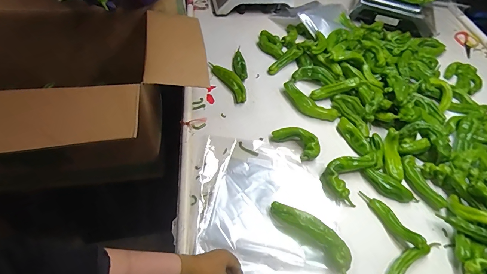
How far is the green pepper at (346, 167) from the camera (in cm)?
72.6
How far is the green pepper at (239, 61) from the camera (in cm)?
97.0
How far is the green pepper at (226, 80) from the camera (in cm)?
91.7
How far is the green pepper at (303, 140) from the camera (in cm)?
77.7
